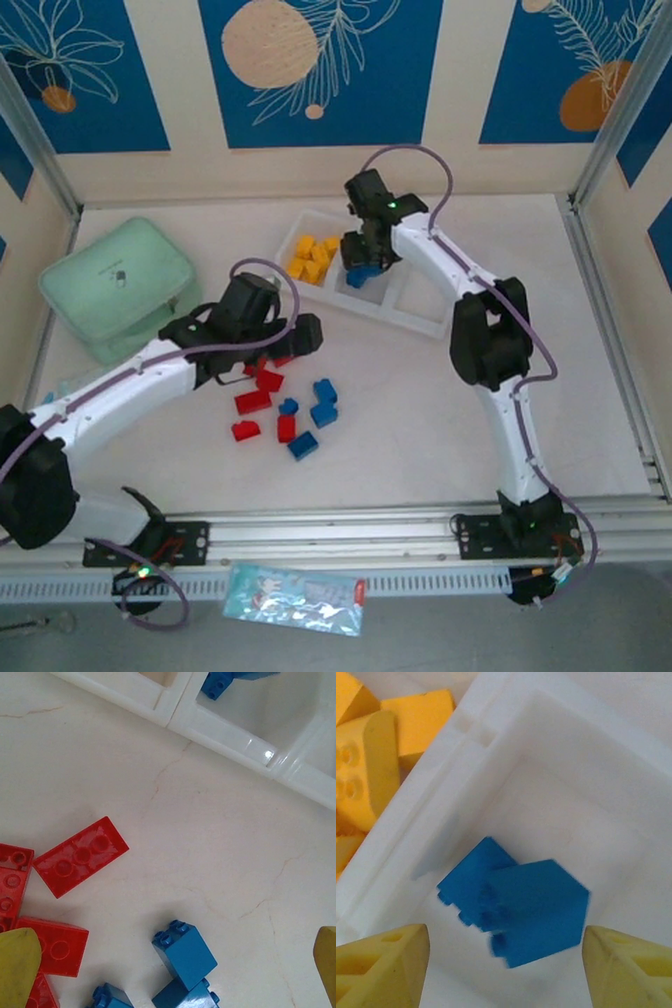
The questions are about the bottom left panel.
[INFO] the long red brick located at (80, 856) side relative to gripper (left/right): left
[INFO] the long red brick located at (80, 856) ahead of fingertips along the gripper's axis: 0.11 meters
